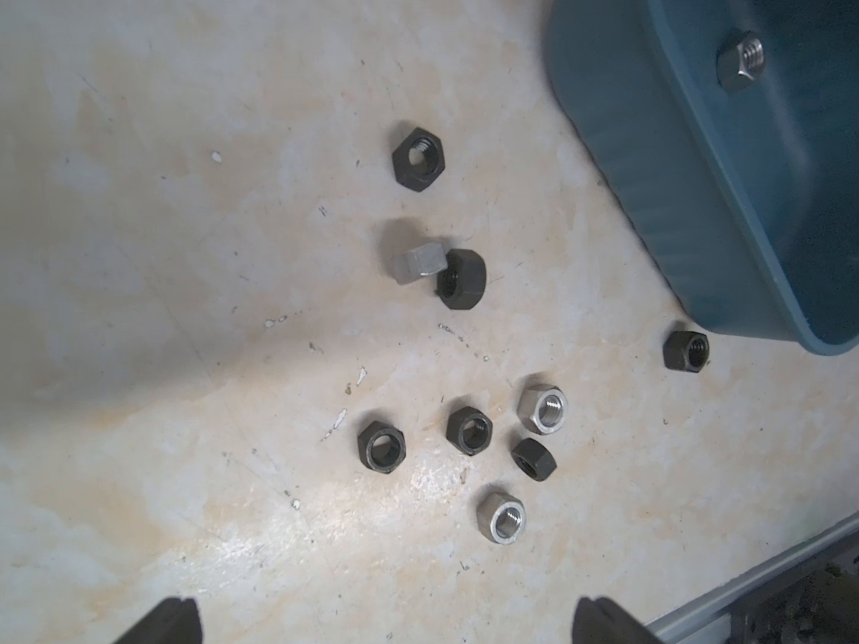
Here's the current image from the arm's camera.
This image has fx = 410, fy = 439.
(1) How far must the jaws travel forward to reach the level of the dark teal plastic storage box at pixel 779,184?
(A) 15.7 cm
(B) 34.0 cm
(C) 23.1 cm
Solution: C
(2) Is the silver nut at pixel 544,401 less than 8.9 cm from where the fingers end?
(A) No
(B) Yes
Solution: A
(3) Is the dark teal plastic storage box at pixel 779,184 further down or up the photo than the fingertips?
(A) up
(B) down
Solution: A
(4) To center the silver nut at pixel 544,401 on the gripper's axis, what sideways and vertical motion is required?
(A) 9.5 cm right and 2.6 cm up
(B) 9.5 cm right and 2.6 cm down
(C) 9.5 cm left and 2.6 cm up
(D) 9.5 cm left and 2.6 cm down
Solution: B
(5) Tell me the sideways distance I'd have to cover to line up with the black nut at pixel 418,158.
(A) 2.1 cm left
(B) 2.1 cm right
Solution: B
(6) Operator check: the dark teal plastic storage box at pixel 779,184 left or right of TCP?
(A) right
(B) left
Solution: A
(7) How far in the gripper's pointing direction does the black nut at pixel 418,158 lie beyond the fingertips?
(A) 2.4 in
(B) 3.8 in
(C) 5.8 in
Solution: C
